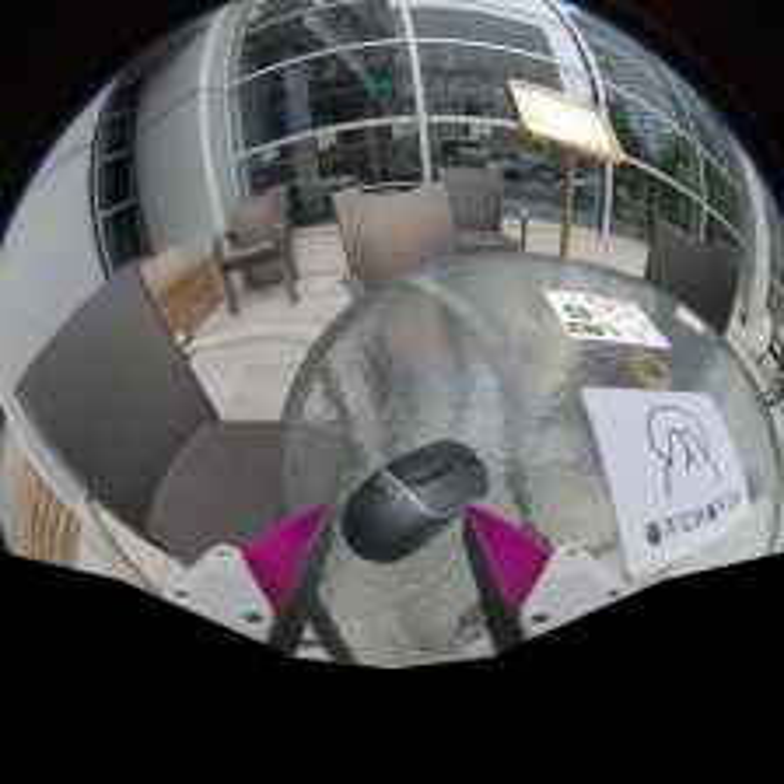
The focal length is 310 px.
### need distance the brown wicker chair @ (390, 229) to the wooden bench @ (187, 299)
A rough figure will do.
2094 millimetres

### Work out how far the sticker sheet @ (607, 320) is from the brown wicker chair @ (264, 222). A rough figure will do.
2736 millimetres

